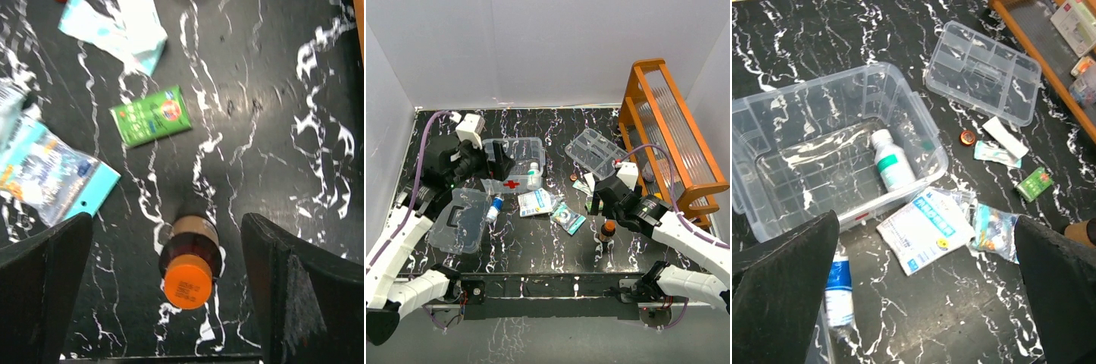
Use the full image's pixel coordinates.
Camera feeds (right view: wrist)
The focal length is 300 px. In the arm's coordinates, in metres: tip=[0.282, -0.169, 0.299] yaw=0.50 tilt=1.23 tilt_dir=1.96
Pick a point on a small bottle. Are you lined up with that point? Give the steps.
Small bottle: pixel (840, 292)
Going straight down, the gripper lands at: (869, 265)
Gap right in the picture ~ -0.036 m
Gap up in the picture ~ -0.035 m
Picture right, in the arm's axes = (cos(yaw), sin(yaw)) = (cos(0.50), sin(0.50)) = (0.878, 0.479)
Picture up, in the arm's axes = (-sin(yaw), cos(yaw)) = (-0.479, 0.878)
Move = gap right * picture right + gap up * picture up = -0.036 * (0.878, 0.479) + (-0.035) * (-0.479, 0.878) = (-0.015, -0.048) m
New position = tip + move = (0.282, -0.169) + (-0.015, -0.048) = (0.267, -0.217) m
Distance to move = sqrt((-0.015)**2 + (-0.048)**2) = 0.050 m
Lined up (within 0.02 m)? 0.050 >= 0.02, so no
